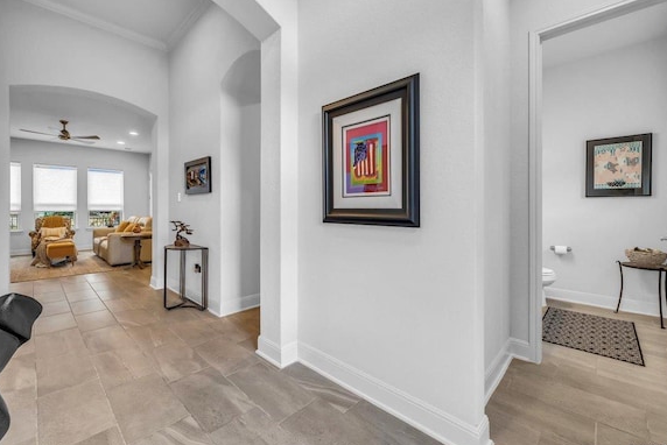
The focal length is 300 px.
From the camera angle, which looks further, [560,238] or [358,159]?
[560,238]

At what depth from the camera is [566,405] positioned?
1797 millimetres

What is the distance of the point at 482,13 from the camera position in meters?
1.42

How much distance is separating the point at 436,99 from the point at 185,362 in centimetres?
238

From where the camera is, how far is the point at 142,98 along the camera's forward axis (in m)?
3.85

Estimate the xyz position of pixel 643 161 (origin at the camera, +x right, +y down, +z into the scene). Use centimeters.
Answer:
(327, -66, 330)

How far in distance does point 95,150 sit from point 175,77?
21.4 feet

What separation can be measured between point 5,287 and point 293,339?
10.1ft

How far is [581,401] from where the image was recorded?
6.04 feet

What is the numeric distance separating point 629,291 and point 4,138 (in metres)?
6.73

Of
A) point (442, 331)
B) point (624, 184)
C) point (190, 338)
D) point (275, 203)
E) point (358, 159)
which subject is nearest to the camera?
point (442, 331)

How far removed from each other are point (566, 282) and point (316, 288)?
337cm

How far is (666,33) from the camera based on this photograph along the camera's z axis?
122 inches

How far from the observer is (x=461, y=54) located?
1.39 m

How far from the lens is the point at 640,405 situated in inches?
71.2

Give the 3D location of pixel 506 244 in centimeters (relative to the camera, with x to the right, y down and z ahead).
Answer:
(128, 16, 229)

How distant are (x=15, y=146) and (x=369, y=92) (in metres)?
10.0

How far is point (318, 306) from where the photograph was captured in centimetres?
210

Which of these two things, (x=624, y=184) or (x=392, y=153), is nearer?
(x=392, y=153)

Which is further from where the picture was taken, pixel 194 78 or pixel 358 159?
pixel 194 78

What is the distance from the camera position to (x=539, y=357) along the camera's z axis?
7.56 feet

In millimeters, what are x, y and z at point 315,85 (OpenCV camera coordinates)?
(-132, -963, 2061)

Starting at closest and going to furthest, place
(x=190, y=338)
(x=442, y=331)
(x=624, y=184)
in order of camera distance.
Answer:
(x=442, y=331) → (x=190, y=338) → (x=624, y=184)
